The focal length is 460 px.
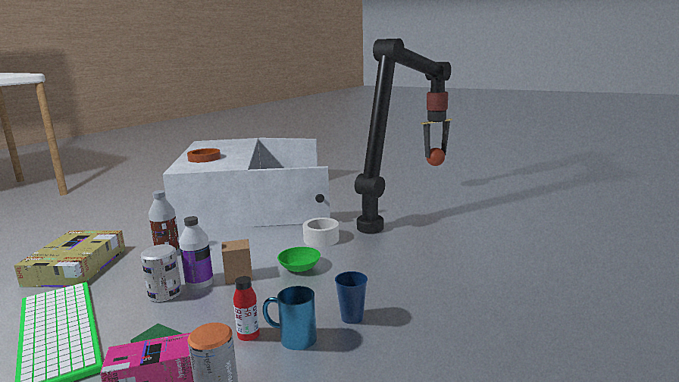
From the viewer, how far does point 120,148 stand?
261.0cm

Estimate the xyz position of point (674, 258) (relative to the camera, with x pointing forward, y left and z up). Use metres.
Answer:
(1.150, -0.833, -0.167)

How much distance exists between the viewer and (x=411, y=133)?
2.77 metres

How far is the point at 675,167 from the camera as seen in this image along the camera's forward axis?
190.7 cm

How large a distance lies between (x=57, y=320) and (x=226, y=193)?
0.57m

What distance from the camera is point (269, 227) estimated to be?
1428mm

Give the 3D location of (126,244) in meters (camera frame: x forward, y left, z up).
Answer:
(1.335, 0.617, -0.154)

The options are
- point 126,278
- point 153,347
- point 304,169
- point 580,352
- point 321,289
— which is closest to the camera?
point 153,347

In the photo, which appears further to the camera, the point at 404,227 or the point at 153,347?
the point at 404,227

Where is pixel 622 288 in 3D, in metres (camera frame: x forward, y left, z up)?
(1.022, -0.626, -0.215)

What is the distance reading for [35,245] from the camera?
1.35 meters

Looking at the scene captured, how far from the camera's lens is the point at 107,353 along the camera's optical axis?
2.393ft

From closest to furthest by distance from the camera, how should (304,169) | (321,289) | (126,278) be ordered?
1. (321,289)
2. (126,278)
3. (304,169)

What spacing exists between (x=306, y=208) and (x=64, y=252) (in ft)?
2.14

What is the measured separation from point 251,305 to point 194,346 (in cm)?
19.3

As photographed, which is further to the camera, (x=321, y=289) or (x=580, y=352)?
(x=321, y=289)

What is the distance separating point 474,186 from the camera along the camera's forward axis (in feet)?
5.76

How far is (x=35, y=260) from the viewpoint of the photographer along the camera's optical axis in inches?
43.95

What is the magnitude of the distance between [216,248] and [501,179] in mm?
1142

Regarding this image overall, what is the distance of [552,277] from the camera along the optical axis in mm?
1079

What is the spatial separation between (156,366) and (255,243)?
618 millimetres

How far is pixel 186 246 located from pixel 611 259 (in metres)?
1.03

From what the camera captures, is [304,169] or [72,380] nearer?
[72,380]
